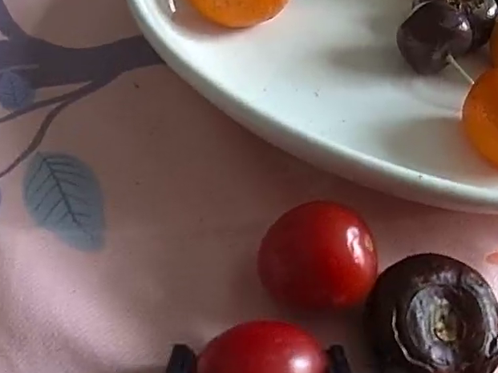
Q: If you cut out the dark wrinkled fruit at (431, 316) and the red tomato at (316, 262) and pasted them in a row reversing their left-to-right order, which would be leftmost, the dark wrinkled fruit at (431, 316) or the red tomato at (316, 262)?
A: the dark wrinkled fruit
Q: Splitting the picture with one vertical line so the dark wrinkled fruit at (431, 316) and the red tomato at (316, 262) land on different sides, which side gets the dark wrinkled fruit at (431, 316): right or left?
A: right
